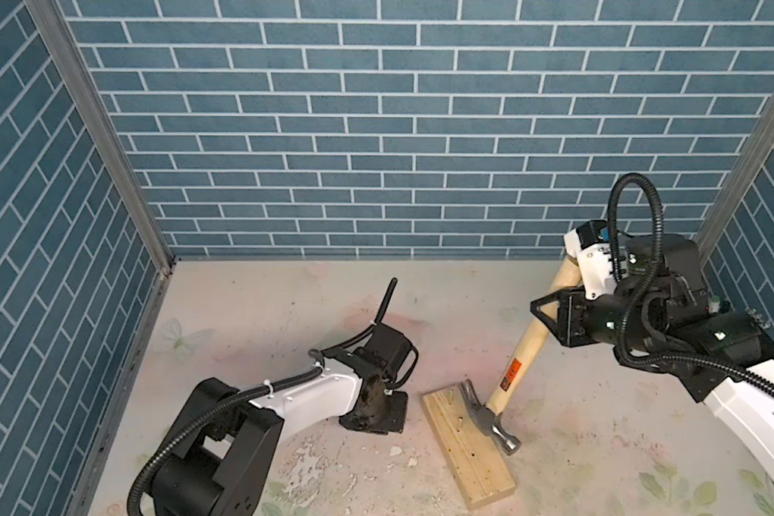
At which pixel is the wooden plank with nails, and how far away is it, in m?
(477, 460), 0.898 m
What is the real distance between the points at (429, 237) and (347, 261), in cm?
19.4
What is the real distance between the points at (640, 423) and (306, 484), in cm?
59.3
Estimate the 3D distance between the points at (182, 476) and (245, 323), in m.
0.637
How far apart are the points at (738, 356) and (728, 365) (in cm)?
3.0
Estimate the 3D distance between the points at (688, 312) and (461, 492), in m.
0.484
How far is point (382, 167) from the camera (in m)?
1.084
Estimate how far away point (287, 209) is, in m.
1.171
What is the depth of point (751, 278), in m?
1.091
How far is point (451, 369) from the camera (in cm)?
106.1
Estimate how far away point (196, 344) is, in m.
1.102
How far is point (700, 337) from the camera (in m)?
0.510
